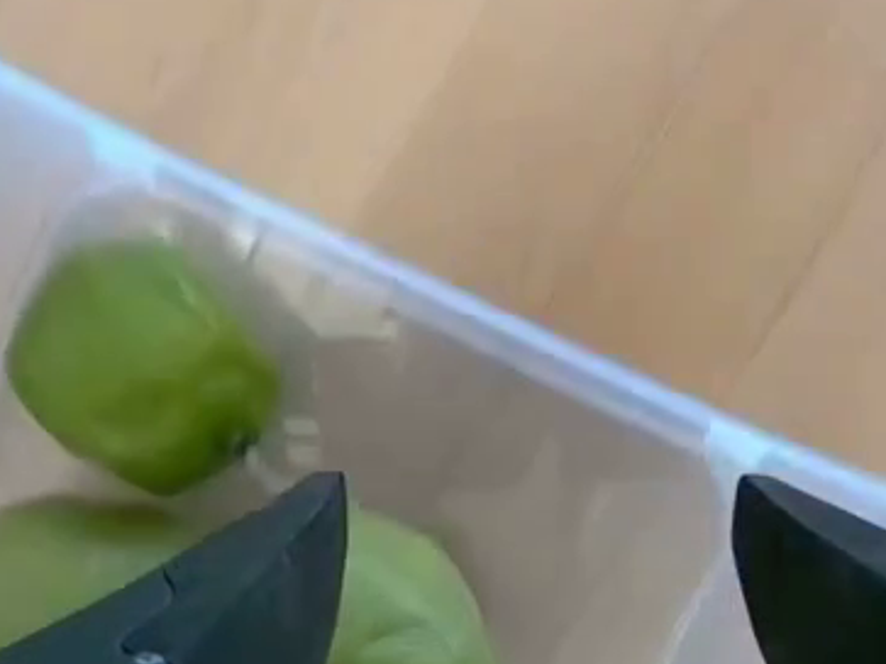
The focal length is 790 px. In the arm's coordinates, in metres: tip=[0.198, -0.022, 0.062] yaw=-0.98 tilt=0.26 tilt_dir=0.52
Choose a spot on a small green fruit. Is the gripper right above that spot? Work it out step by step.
Small green fruit: pixel (140, 374)
Where the gripper would land: (483, 426)
Offset right in the picture ≈ -0.065 m
Offset up in the picture ≈ 0.017 m
Picture right, in the arm's axes = (cos(yaw), sin(yaw)) = (cos(-0.98), sin(-0.98)) = (0.557, -0.830)
Picture up, in the arm's axes = (-sin(yaw), cos(yaw)) = (0.830, 0.557)
Move = offset right × picture right + offset up × picture up = -0.065 × (0.557, -0.830) + 0.017 × (0.830, 0.557) = (-0.022, 0.063) m
New position = tip + move = (0.198, -0.022) + (-0.022, 0.063) = (0.176, 0.041) m
Distance to move = √((-0.022)² + 0.063²) = 0.067 m
Lined up (within 0.02 m)? 0.067 ≥ 0.02, so no
